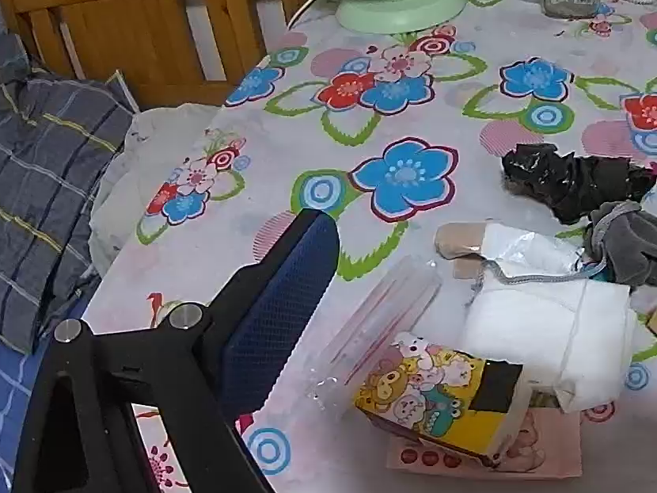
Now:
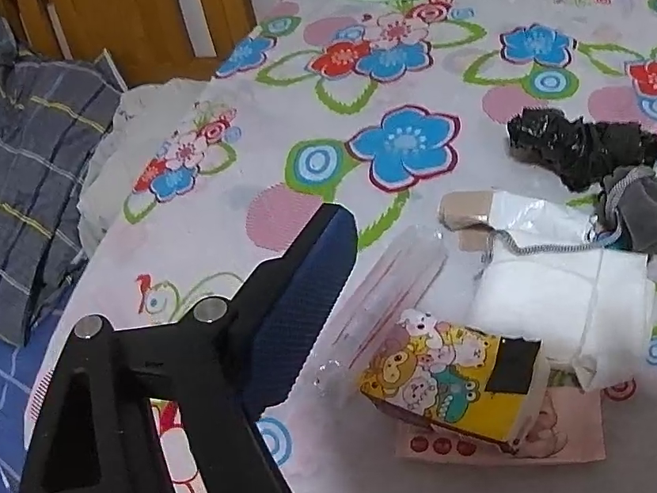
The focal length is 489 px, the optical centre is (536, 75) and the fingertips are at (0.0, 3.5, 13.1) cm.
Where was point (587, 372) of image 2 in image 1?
[567, 394]
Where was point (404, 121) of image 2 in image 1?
[405, 153]
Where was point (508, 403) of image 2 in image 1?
[489, 420]
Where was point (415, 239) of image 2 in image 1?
[412, 268]
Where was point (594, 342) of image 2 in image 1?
[575, 366]
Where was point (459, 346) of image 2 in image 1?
[447, 368]
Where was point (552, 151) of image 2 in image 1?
[543, 186]
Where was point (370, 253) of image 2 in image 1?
[368, 279]
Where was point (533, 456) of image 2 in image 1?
[513, 470]
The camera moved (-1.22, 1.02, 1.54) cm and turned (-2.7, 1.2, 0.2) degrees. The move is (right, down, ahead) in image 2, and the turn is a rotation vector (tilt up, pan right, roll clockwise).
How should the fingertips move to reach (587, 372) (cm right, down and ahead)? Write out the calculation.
Match in image 1: (567, 394)
Lens distortion: too large to triangulate
Estimated depth ≈ 19.0 cm
Right of the camera ≈ 2.3 cm
Down from the camera ≈ 13.4 cm
From the fingertips = (right, down, depth) - fingertips = (2.3, 13.4, 19.0) - (0.0, 3.5, 13.1) = (2.3, 9.9, 5.9) cm
Would closing now pinch that exact spot? no
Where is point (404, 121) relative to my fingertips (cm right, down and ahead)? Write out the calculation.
Match in image 1: (405, 153)
Lens distortion: small
Without the rotation = (405, 153) rotated by (2.7, -1.2, -0.2) degrees = (395, 130)
Parallax in x = 395 - 404 = -9 px, too small to triangulate
Estimated depth ≈ 36.8 cm
Right of the camera ≈ -10.2 cm
Down from the camera ≈ 3.6 cm
From the fingertips = (right, down, depth) - fingertips = (-10.2, 3.6, 36.8) - (0.0, 3.5, 13.1) = (-10.2, 0.1, 23.7) cm
Would closing now pinch that exact spot? no
